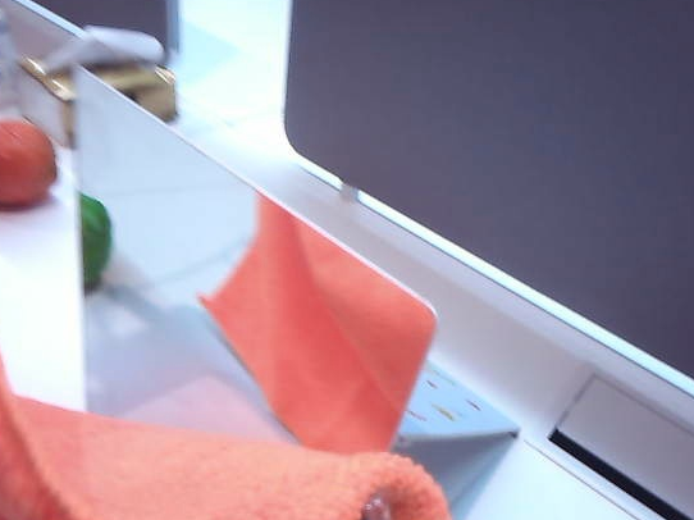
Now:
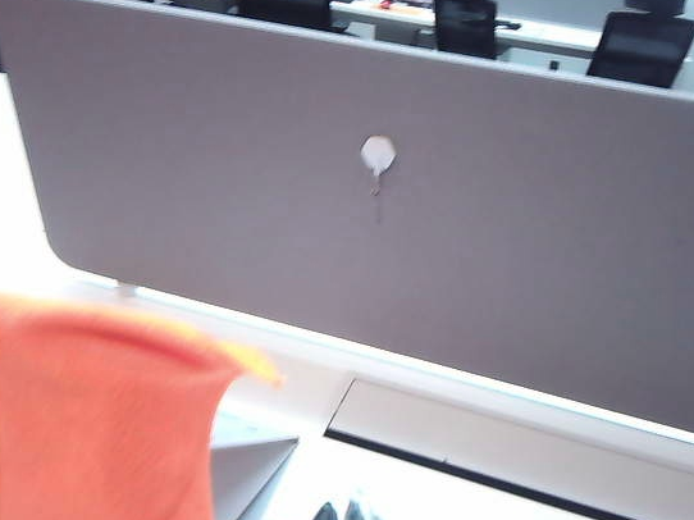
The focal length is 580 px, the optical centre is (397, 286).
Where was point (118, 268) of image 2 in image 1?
[345, 169]
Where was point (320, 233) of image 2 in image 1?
[618, 178]
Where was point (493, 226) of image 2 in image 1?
out of view
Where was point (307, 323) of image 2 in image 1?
[550, 287]
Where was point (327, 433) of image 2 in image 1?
[553, 437]
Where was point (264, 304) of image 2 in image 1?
[503, 249]
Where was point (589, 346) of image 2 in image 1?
out of view
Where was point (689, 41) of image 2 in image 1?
out of view
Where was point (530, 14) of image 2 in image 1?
out of view
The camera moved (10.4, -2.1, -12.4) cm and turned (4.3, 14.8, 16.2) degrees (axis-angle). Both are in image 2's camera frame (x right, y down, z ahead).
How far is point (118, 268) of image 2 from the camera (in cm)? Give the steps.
Same point in image 1: (345, 169)
Lens distortion: small
With the camera's turn undone = (345, 169) rotated by (-4.3, -14.8, -16.2) degrees = (163, 249)
Parallax in x = 163 - 118 = 45 px
Pixels from centre = 163 - 397 = -234 px
Depth = (focal length * move right - pixels from centre * move ahead) / parallax = (580 * 10.4 - (-234) * (-12.4)) / 45 = (6032 - 2901.6) / 45 = 3130.4 / 45 = 69.6 cm
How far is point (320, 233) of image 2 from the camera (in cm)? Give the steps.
Same point in image 1: (618, 178)
Lens distortion: small
With the camera's turn undone = (618, 178) rotated by (-4.3, -14.8, -16.2) degrees = (429, 194)
Parallax in x = 429 - 320 = 109 px
Pixels from centre = 429 - 397 = 32 px
Depth = (focal length * move right - pixels from centre * move ahead) / parallax = (580 * 10.4 - 32 * (-12.4)) / 109 = (6032 - (-396.8)) / 109 = 6428.8 / 109 = 59.0 cm
